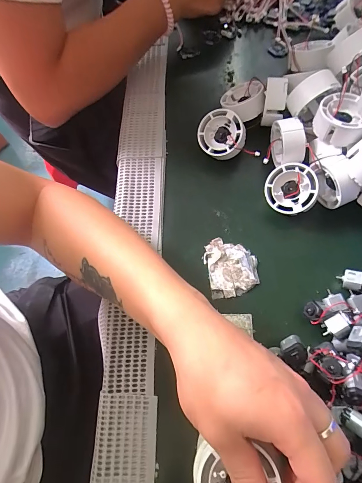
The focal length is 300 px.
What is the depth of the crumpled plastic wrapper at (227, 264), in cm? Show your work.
Edges: (218, 237), (217, 299)
True span ≈ 6.9 cm
Apparent span = √((218 − 217)² + (299 − 237)²) = 62 px
Distance = focal length × true span / apparent span = 300 × 6.9 / 62 = 33.4 cm
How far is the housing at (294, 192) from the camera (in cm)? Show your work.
Edges: (263, 189), (319, 189)
True span ≈ 6.1 cm
Apparent span = 319 − 263 = 56 px
Distance = focal length × true span / apparent span = 300 × 6.1 / 56 = 32.7 cm
